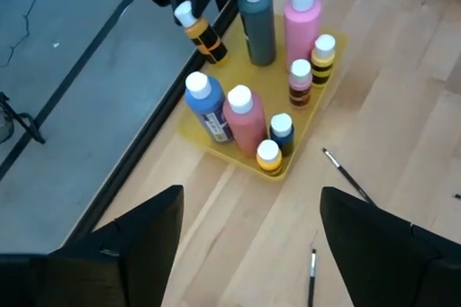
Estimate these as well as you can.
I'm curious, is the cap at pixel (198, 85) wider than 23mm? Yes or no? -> Yes
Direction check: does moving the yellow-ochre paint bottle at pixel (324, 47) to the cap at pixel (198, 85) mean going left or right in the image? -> Left
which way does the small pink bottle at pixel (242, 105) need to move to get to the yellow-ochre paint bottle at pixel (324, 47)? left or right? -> Right
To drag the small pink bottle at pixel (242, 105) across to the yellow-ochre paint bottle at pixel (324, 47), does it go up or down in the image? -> Up
